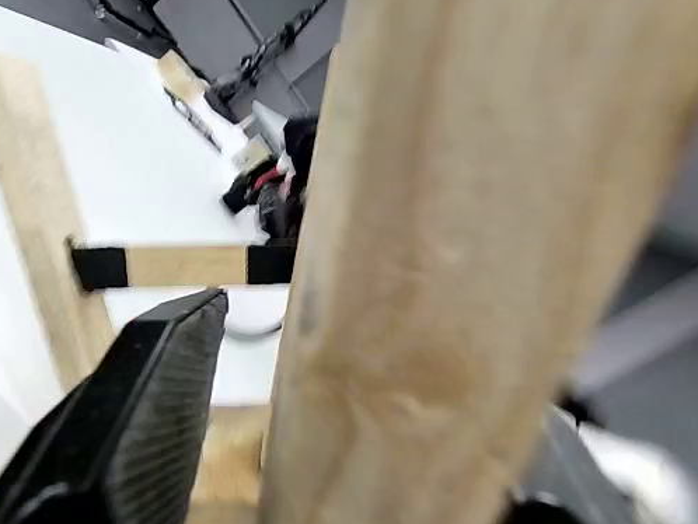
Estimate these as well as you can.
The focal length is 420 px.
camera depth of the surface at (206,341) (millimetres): 86
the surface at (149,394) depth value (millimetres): 59
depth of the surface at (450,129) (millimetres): 45
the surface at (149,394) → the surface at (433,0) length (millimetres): 60
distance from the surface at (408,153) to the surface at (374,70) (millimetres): 9
